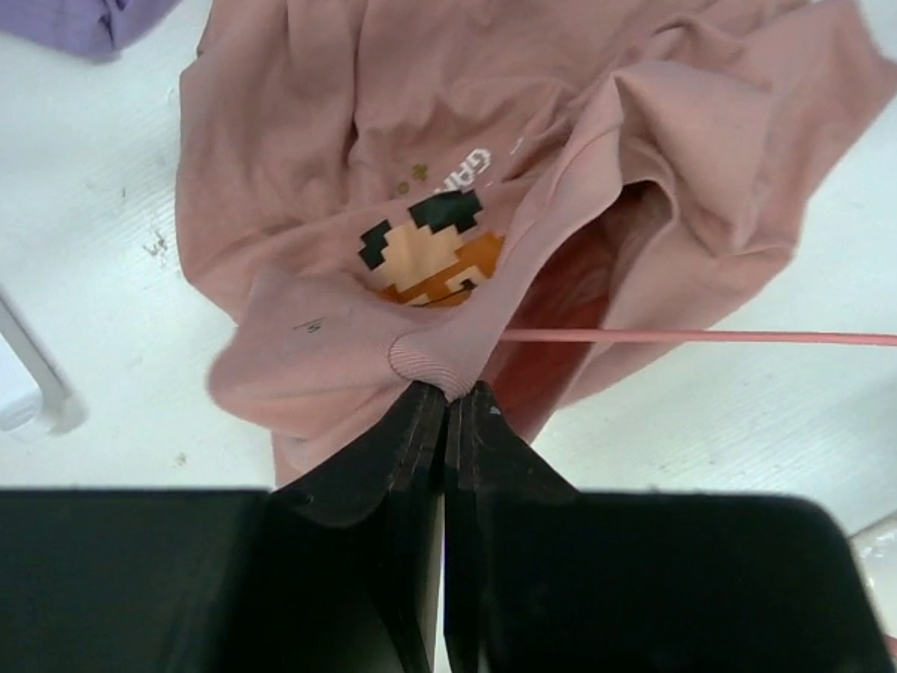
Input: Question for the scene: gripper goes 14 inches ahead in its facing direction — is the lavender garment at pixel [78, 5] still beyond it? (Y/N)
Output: N.
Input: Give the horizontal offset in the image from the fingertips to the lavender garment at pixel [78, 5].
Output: 8.2 inches left.
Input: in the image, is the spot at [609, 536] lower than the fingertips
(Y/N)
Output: Y.
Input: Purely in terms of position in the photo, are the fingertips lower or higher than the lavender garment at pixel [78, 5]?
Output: Lower.
